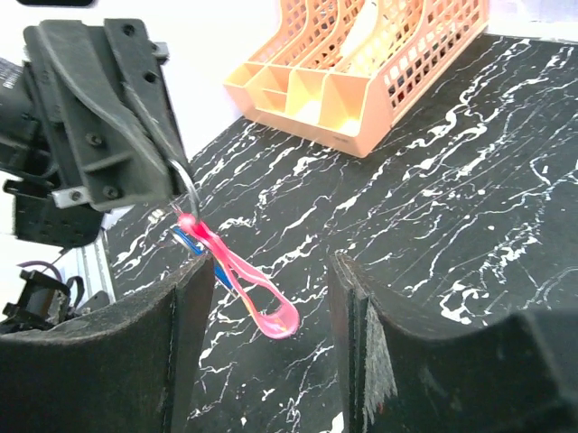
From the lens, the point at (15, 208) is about 28.0 cm away.
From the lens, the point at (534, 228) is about 33.8 cm away.
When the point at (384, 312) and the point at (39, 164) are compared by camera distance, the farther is the point at (39, 164).
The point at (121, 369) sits 6.2 cm from the camera.
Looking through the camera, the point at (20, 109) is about 23.3 cm away.
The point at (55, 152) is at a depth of 20.1 cm.
